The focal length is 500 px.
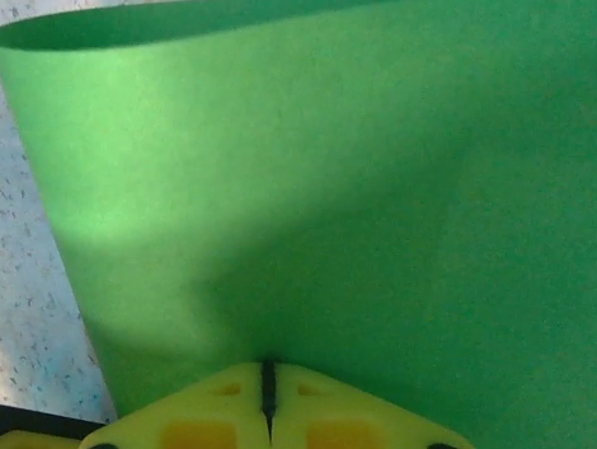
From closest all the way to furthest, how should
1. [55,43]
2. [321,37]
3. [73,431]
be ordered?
[321,37] → [55,43] → [73,431]

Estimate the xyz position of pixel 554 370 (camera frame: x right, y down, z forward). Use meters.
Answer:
(0.034, 0.020, 0.070)

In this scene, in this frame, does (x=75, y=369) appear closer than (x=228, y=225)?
No

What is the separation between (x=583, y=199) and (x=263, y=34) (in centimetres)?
4.5

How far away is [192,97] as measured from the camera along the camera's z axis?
0.07m

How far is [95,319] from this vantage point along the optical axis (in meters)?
0.11

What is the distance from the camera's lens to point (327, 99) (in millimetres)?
66

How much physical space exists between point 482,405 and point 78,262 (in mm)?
81

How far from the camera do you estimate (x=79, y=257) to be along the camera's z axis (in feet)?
0.34

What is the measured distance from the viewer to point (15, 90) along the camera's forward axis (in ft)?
0.30

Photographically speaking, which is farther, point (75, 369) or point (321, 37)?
point (75, 369)

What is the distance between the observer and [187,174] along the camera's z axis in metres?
0.08

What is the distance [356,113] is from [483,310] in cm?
3.2

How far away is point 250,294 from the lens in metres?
0.09

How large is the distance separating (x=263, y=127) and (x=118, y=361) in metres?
0.07

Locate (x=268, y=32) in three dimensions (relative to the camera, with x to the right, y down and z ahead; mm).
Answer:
(-4, -26, 66)

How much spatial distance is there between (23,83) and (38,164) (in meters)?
0.02

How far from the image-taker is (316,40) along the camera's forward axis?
6.4 centimetres

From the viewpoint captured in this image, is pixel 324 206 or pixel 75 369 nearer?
pixel 324 206

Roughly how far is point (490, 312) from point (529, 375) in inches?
0.43

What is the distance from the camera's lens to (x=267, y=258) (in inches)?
3.23

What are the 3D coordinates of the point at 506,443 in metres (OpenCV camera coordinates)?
(0.031, 0.032, 0.077)

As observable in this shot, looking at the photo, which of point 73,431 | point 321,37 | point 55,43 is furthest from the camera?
point 73,431
